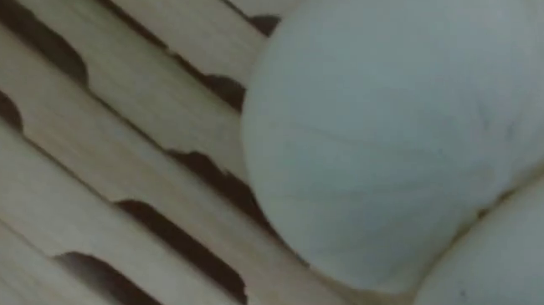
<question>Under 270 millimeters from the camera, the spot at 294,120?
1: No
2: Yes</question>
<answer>2</answer>
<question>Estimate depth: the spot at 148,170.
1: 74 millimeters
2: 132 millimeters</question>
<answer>2</answer>
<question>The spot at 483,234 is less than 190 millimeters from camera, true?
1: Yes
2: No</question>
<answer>1</answer>
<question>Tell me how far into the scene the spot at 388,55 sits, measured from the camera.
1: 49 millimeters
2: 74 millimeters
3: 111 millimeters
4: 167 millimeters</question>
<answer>3</answer>
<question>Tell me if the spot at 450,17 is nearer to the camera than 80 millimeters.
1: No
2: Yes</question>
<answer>1</answer>
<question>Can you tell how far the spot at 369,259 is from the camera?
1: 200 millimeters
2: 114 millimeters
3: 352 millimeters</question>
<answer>2</answer>
